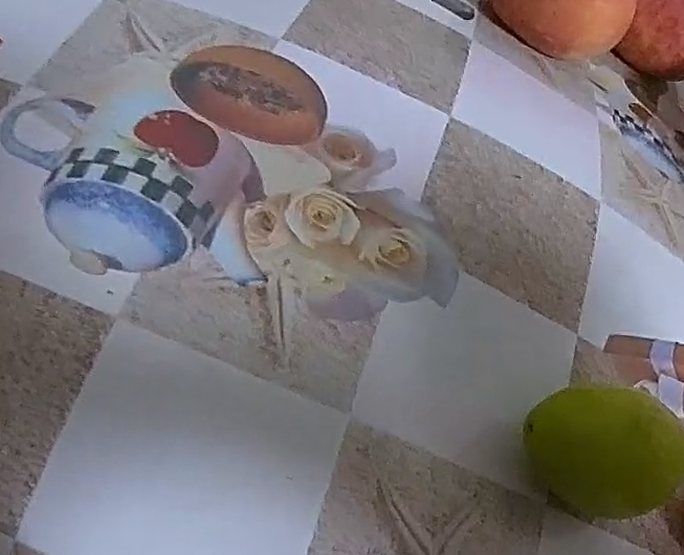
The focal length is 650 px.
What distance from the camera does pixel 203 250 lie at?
0.578 ft

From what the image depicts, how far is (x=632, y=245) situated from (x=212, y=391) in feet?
0.561

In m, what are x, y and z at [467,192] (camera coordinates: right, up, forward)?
(0.043, 0.030, 0.218)

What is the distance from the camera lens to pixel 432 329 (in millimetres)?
189

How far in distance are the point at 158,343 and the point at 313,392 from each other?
4.2 centimetres

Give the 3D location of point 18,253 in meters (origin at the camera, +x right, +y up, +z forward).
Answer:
(-0.085, 0.010, 0.158)

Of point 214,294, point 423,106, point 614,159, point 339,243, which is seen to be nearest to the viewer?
point 214,294

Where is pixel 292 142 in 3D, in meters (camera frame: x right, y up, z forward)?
(-0.015, 0.044, 0.204)

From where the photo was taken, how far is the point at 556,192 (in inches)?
9.19

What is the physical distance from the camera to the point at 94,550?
0.128 metres

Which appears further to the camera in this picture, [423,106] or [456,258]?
[423,106]

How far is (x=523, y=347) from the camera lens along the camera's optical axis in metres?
0.197

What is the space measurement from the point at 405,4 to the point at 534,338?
0.519 feet

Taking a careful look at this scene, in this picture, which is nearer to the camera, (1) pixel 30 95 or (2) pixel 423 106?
(1) pixel 30 95

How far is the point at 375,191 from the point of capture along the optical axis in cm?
20.6

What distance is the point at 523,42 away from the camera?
294 millimetres

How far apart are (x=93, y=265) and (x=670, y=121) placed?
0.305 meters

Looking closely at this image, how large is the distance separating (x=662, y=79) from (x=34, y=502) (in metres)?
0.367

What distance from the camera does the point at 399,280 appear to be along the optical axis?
0.193 metres

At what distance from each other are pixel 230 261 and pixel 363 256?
0.040m

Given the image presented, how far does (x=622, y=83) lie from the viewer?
12.62 inches

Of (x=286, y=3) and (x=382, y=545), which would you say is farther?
(x=286, y=3)

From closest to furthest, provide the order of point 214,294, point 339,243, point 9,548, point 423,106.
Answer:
point 9,548
point 214,294
point 339,243
point 423,106
